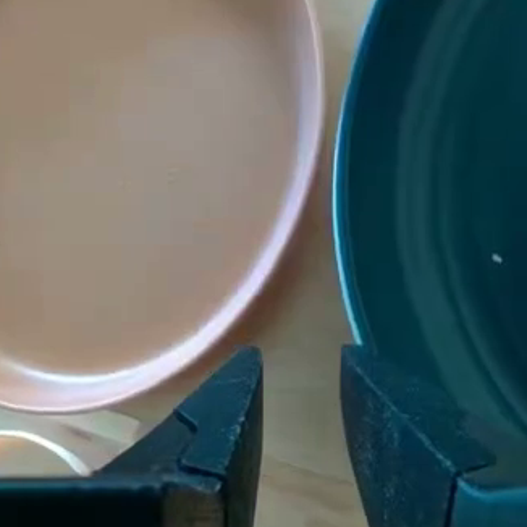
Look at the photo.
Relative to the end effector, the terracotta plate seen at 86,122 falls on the left.
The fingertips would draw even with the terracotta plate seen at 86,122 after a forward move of 108 mm.
